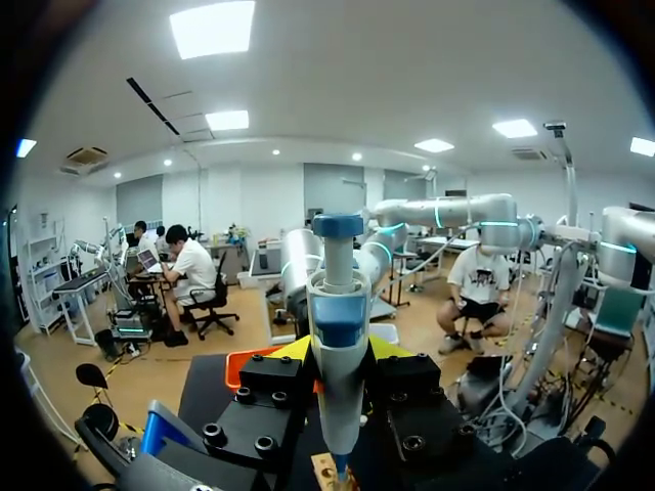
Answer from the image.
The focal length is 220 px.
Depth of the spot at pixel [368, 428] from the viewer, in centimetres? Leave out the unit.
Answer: 39.5
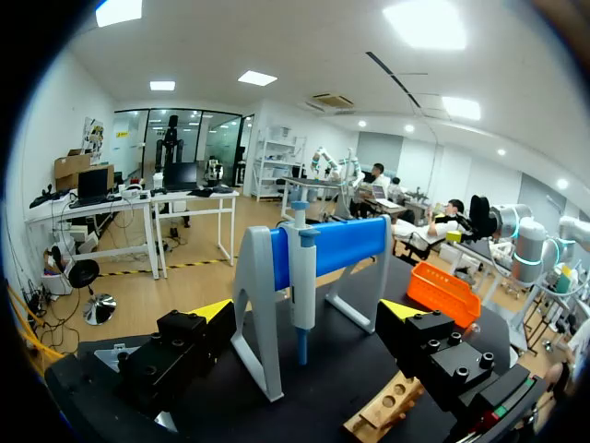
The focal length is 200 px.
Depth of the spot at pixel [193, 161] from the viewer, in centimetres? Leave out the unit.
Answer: 456.3
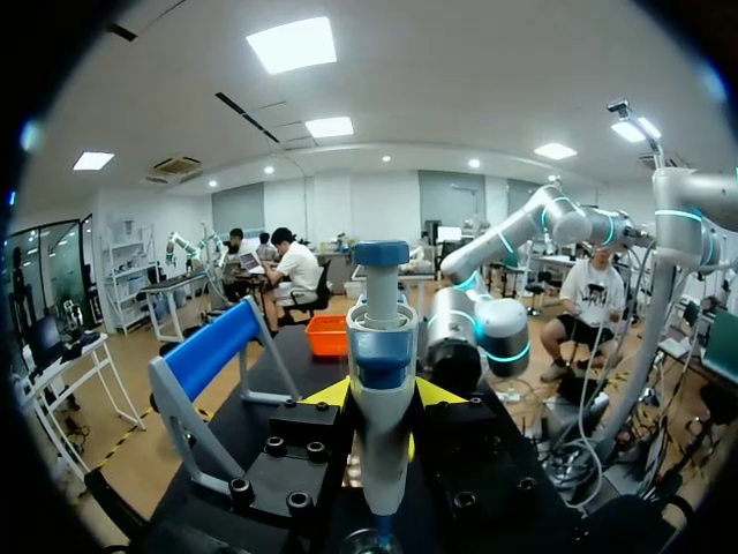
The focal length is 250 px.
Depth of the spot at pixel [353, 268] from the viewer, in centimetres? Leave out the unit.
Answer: 426.2
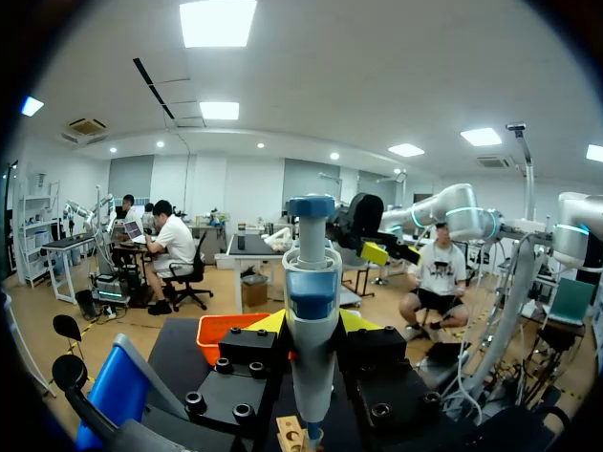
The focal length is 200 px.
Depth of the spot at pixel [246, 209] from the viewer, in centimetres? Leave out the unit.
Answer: 518.5
